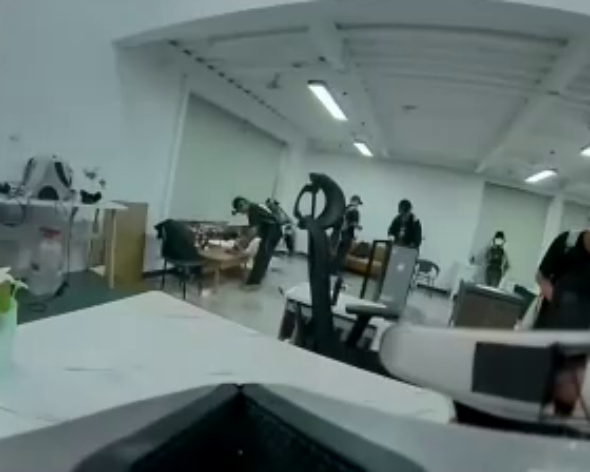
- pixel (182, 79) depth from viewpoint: 3.3 metres
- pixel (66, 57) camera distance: 2.1 metres
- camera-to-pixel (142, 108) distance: 2.9 metres
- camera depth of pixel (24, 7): 1.6 metres
